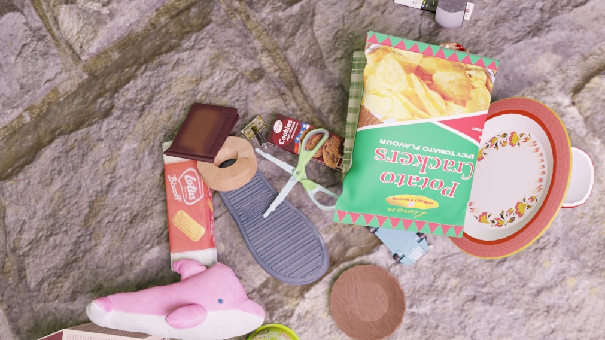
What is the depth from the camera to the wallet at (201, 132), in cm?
91.3
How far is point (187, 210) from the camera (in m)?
0.906
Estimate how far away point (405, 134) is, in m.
0.697
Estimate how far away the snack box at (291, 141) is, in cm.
89.7
